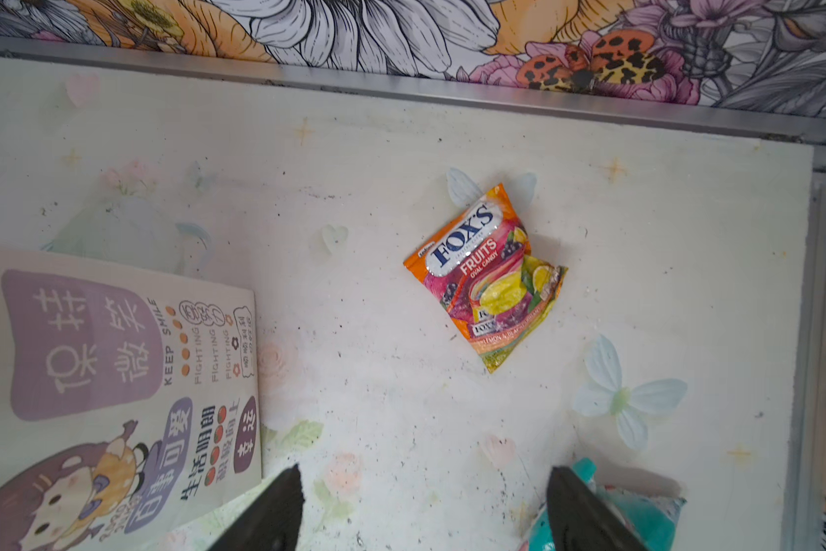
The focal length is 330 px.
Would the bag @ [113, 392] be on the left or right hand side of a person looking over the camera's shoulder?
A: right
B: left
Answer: B
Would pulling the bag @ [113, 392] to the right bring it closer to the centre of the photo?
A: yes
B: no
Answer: A
